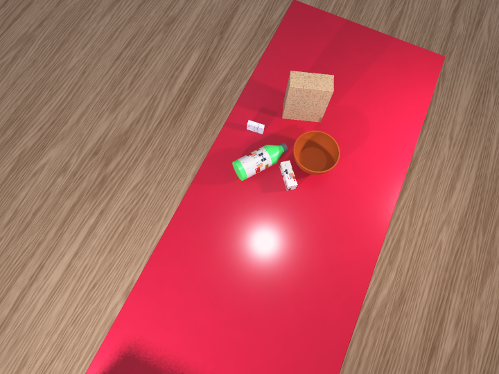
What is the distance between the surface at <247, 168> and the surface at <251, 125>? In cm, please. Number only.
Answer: 16.1
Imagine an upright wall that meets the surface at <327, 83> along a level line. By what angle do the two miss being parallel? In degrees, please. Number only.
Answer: 90
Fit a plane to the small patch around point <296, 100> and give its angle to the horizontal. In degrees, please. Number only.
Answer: 90
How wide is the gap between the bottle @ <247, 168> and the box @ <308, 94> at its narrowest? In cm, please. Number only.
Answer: 10.7
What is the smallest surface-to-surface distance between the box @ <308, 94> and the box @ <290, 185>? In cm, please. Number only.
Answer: 16.4
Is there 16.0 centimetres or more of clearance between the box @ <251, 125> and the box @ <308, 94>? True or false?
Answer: False
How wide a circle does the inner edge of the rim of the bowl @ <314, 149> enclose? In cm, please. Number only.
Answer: 13.1
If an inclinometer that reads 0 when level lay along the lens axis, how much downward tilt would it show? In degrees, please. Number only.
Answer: 69
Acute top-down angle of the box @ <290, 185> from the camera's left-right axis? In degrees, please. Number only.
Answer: 76
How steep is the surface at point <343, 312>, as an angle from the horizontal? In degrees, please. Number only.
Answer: 0
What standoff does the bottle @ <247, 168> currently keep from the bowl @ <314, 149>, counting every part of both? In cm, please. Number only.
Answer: 1.9
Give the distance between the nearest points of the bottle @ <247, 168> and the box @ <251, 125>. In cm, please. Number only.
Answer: 5.8
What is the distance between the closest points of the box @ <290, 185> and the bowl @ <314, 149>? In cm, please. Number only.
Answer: 1.5
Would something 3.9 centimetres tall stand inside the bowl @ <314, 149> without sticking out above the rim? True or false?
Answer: True
